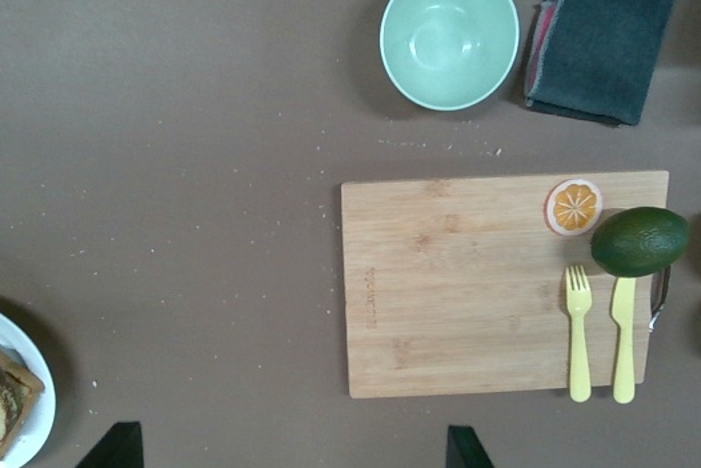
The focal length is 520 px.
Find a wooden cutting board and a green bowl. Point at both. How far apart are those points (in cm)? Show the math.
Wooden cutting board: at (456, 262), depth ≈ 52.8 cm
Green bowl: at (451, 27), depth ≈ 47.2 cm
Offset in the image plane ≈ 21.8 cm
Depth offset = 52.8 - 47.2 = 5.6 cm
Total distance = sqrt(offset in the image plane^2 + depth offset^2) = sqrt(21.8^2 + 5.6^2) = 22.5 cm
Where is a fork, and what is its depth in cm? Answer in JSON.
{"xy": [577, 287], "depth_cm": 52.7}
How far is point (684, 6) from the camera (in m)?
0.482
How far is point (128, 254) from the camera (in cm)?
54.0
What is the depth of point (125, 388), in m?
0.580
